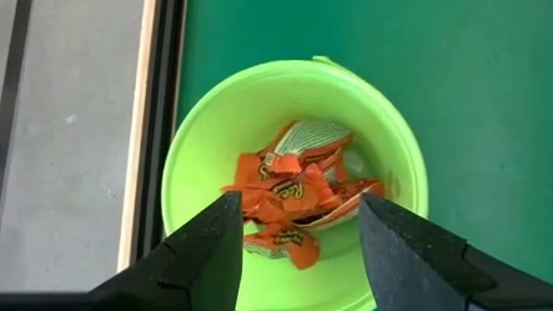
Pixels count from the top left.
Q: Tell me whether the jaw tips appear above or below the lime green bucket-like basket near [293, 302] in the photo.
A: In the photo, the jaw tips are above the lime green bucket-like basket near [293, 302].
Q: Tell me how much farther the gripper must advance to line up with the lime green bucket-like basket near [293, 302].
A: 9.9 cm along the approach axis.
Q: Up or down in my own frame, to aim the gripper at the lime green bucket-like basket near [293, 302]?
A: Move the gripper down.
